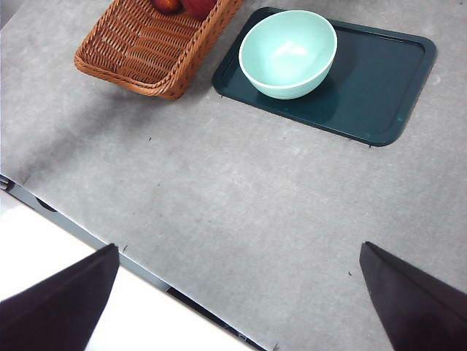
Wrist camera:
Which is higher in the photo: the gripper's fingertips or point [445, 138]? point [445, 138]
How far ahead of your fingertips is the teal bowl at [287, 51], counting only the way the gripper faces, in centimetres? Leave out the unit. 38.5
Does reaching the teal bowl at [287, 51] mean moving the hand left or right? right
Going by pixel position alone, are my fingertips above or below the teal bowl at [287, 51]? below
